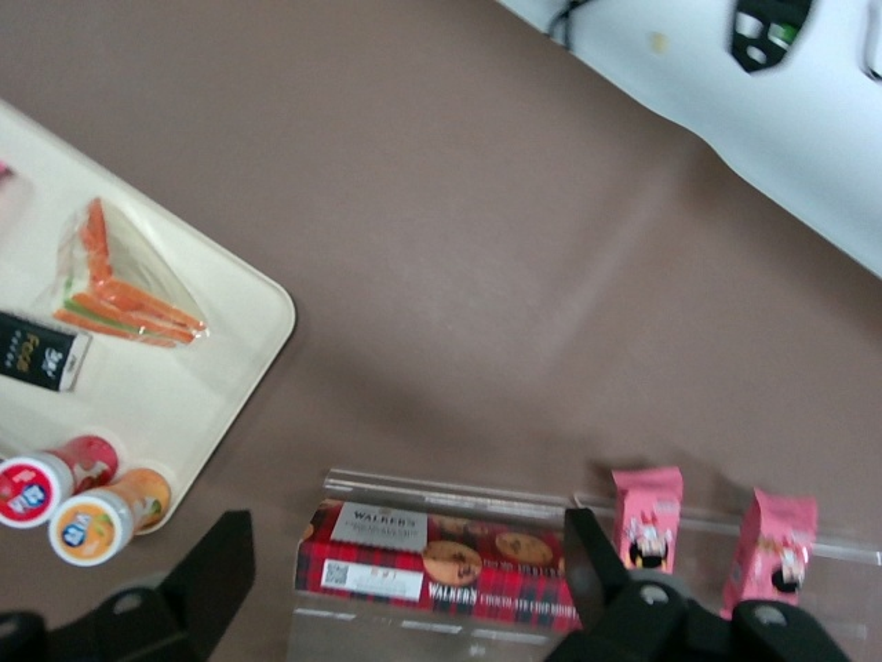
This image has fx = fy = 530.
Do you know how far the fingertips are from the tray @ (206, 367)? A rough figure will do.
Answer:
394 millimetres
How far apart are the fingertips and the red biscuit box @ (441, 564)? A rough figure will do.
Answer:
261 millimetres
